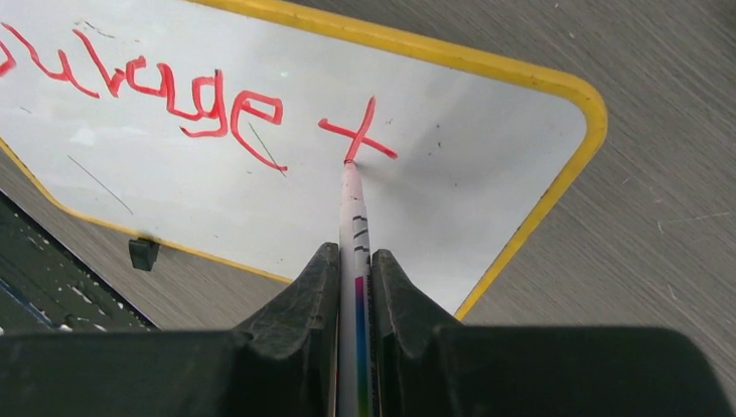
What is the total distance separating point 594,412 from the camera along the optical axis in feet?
0.10

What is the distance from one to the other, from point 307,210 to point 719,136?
0.894ft

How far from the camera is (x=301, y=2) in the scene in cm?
30.2

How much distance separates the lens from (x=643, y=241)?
0.30m

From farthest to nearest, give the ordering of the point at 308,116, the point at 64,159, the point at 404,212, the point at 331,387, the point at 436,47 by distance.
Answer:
the point at 64,159, the point at 404,212, the point at 308,116, the point at 436,47, the point at 331,387

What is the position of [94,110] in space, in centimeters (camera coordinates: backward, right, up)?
(-20.6, -13.1, 4.7)

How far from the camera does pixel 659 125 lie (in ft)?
0.94

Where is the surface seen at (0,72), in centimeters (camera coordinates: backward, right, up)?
(-20.2, -17.4, 6.5)

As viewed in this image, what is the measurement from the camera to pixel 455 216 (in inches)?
7.49

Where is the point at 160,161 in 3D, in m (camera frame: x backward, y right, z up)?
(-0.227, -0.109, 0.025)

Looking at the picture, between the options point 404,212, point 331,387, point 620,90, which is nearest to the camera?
point 331,387

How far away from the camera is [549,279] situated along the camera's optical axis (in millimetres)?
313

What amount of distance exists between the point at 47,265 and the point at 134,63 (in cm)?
27.7

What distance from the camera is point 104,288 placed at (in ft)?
1.17

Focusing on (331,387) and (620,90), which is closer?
(331,387)

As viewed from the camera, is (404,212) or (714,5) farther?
(714,5)

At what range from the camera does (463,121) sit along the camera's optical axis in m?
0.15

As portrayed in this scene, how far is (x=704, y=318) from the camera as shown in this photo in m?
0.30

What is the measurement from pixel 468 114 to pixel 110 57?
5.66 inches

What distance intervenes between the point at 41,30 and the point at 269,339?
0.580 ft

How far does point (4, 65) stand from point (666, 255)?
0.40 m

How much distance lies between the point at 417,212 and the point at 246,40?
0.327ft

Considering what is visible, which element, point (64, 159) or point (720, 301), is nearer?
point (64, 159)
